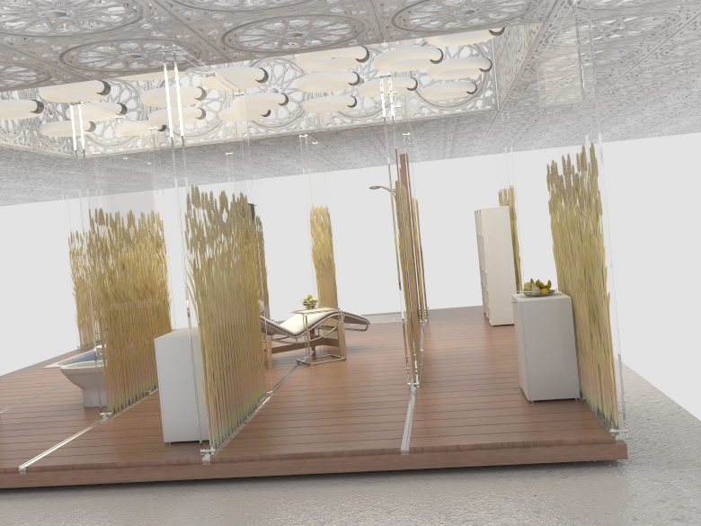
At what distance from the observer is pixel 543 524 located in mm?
3925

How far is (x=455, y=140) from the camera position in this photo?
1441 cm

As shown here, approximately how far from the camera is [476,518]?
4072 millimetres

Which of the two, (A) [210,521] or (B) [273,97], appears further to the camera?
(B) [273,97]

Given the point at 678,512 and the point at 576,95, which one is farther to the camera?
the point at 576,95

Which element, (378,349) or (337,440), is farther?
(378,349)

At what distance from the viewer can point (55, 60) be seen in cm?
577

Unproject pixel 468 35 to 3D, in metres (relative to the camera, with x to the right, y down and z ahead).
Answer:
(1.11, -2.14, 7.50)

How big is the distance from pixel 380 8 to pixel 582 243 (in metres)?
2.02

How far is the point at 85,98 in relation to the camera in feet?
27.6

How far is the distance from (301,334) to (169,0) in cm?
499

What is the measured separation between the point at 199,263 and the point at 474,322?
6145mm

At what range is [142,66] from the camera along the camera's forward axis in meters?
6.28

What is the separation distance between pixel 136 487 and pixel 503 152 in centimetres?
661

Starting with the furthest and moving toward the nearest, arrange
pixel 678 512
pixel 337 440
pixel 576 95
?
pixel 337 440
pixel 576 95
pixel 678 512

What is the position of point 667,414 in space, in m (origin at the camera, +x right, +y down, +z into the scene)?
(2.24, 1.07, 5.76)

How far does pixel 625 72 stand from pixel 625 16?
2741 mm

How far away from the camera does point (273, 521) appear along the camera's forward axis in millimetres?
4249

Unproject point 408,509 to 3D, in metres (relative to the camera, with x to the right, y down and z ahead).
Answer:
(0.31, 1.31, 4.28)

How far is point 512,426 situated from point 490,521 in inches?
47.8

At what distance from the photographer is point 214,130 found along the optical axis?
224 inches

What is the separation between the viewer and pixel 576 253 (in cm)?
535

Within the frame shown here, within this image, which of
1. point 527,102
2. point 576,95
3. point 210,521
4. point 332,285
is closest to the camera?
point 210,521
